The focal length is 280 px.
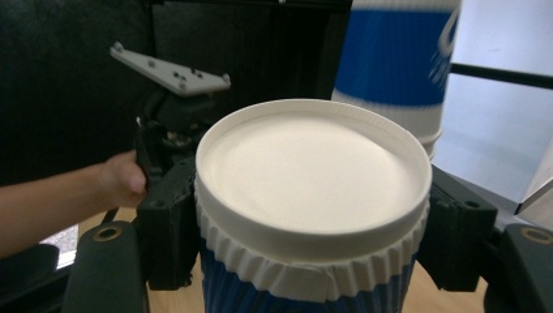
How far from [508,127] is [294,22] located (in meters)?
1.223

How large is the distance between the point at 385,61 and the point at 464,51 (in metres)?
1.647

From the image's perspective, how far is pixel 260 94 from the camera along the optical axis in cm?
145.0

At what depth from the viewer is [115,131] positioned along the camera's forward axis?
115.2 cm

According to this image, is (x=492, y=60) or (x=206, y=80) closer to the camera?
(x=206, y=80)

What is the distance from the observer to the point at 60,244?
0.465 m

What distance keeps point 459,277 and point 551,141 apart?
1793 millimetres

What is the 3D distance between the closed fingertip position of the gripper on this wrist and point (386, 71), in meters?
0.108

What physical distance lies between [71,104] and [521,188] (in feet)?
6.947

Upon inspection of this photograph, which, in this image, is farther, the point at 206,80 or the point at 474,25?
the point at 474,25

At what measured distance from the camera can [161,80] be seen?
20.8 cm

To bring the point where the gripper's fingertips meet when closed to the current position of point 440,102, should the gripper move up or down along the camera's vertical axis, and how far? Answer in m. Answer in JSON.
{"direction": "up", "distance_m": 0.042}

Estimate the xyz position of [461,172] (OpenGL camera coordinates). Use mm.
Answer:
(1124, -102, -1710)

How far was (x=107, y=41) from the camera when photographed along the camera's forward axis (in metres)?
1.030

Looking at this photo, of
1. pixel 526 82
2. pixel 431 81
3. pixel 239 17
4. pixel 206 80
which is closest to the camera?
pixel 431 81

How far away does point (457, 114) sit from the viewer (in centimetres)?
164.5

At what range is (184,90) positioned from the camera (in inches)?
8.06

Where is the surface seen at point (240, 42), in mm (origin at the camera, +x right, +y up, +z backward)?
(-160, 516, -1284)

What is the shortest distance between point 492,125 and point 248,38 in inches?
53.61

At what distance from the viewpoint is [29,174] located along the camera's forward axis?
1.047 m

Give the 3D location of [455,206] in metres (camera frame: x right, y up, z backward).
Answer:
(0.044, -0.012, -0.068)

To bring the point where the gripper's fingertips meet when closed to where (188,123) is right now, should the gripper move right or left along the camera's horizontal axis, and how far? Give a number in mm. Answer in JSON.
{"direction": "left", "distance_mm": 81}

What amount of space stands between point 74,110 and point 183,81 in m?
1.077

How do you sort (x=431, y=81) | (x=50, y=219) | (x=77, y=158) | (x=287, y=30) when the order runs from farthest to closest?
(x=287, y=30) > (x=77, y=158) > (x=50, y=219) > (x=431, y=81)

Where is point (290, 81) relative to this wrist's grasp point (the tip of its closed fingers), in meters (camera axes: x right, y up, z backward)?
(0.067, 0.402, -1.392)

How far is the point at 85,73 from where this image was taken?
3.351ft

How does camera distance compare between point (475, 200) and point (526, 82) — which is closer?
point (475, 200)
